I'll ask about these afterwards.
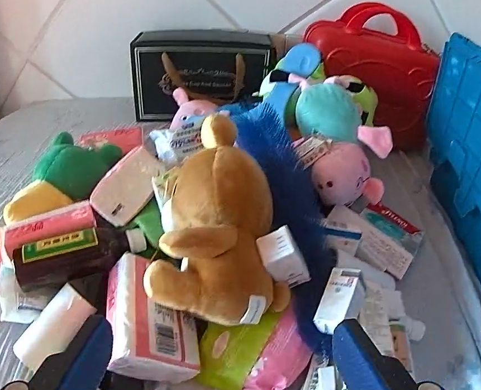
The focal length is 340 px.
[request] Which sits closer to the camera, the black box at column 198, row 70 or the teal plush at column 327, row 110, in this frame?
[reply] teal plush
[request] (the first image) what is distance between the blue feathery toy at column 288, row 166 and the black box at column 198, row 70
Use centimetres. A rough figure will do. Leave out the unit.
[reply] 34
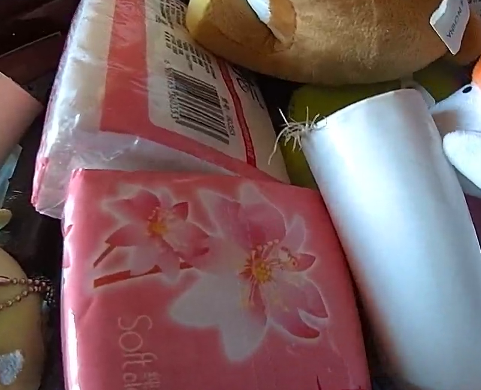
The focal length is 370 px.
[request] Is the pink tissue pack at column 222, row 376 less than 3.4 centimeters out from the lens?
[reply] no
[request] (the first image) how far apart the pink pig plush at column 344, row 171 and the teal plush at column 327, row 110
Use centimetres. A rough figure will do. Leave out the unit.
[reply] 9
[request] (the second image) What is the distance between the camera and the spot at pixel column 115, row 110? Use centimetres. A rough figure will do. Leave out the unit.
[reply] 9
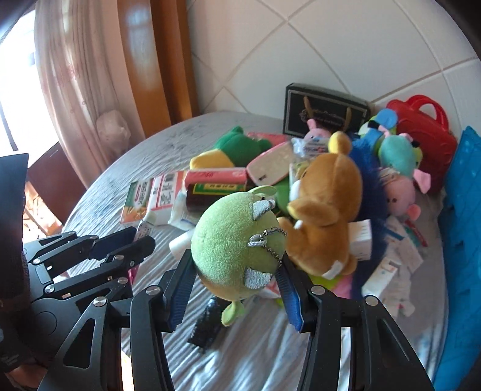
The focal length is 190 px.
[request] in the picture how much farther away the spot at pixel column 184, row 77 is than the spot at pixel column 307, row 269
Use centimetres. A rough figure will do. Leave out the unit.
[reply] 50
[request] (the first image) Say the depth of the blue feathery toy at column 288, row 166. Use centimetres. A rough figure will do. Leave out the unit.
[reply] 39
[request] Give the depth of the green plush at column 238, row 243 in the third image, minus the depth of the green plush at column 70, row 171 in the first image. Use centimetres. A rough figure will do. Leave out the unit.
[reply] -33
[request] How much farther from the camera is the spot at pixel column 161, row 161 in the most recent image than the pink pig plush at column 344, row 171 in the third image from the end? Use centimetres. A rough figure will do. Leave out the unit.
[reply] 15
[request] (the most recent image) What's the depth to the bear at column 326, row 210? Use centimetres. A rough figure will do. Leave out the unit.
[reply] 19
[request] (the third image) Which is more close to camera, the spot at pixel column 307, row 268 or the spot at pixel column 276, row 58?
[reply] spot at pixel column 307, row 268
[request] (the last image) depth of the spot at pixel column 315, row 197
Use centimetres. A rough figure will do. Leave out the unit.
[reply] 22
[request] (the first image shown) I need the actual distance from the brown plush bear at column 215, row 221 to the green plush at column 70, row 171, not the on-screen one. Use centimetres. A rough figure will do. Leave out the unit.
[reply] 25
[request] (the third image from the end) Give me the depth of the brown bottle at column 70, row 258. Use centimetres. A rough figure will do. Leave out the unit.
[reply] 31
